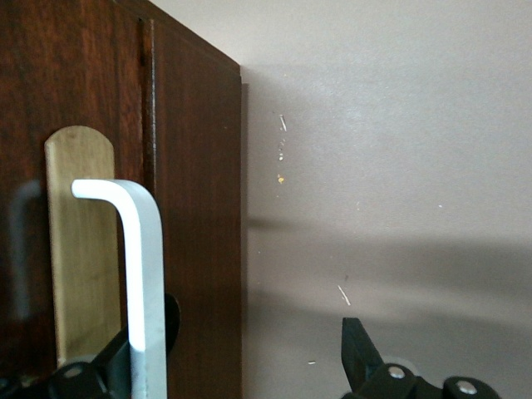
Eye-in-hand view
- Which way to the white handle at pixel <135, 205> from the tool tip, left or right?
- left
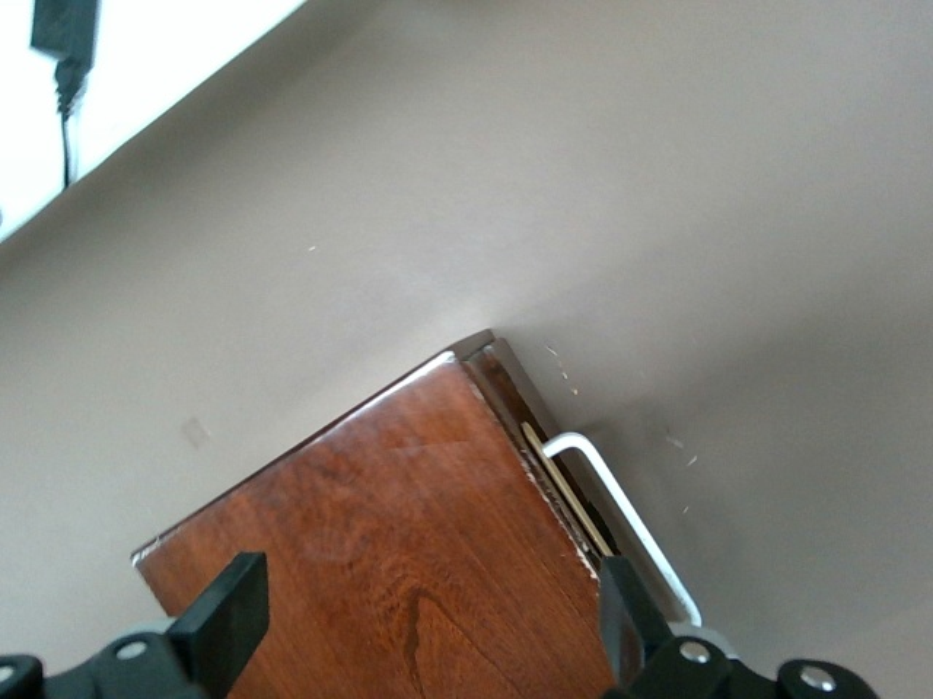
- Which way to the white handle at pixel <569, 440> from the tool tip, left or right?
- right
